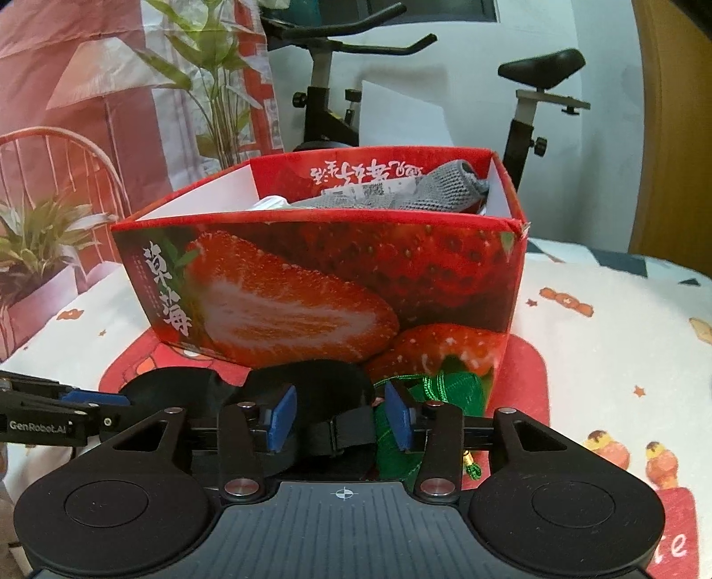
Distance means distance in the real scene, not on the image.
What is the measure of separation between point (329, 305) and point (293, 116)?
97.2cm

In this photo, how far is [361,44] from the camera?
0.908 meters

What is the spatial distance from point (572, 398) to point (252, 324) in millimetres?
233

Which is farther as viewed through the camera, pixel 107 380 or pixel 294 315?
pixel 107 380

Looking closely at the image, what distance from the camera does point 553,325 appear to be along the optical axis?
25.3 cm

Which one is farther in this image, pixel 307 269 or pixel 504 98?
pixel 504 98

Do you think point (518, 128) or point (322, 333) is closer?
point (322, 333)

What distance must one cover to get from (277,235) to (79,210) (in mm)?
480

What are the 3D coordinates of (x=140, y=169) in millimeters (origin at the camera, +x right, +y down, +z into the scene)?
(-374, -267, 499)

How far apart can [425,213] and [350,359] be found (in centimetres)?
10.4

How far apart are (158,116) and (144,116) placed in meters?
0.035

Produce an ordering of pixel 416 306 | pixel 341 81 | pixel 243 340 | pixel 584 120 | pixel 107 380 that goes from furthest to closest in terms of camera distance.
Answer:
pixel 341 81
pixel 584 120
pixel 107 380
pixel 243 340
pixel 416 306

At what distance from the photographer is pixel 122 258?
0.246 meters

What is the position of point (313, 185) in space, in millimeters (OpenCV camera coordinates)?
(-33, -153, 383)

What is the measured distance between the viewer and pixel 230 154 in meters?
0.694

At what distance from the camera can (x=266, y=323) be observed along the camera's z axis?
0.216m

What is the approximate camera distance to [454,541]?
0.137 feet

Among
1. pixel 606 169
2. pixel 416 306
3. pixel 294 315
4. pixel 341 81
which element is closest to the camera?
pixel 416 306

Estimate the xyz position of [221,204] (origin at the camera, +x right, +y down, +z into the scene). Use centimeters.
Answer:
(-13.9, -12.7, 36.0)

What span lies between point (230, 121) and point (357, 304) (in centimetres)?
71.1

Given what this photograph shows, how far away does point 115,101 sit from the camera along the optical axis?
1.308 ft

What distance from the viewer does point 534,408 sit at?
0.624 ft

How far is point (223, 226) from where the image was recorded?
0.599 ft
